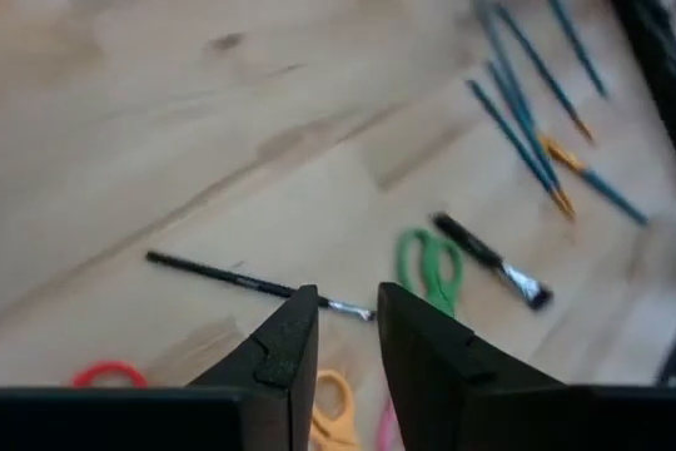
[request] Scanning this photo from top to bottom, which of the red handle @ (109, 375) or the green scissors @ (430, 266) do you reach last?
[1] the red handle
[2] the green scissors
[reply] 1
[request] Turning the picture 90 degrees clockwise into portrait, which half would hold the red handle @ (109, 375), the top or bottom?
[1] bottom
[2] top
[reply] 2
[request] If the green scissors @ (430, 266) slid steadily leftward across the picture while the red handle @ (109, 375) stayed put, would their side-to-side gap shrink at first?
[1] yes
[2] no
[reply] 1
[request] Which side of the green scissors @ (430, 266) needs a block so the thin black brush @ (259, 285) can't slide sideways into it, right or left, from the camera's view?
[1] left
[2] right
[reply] 1
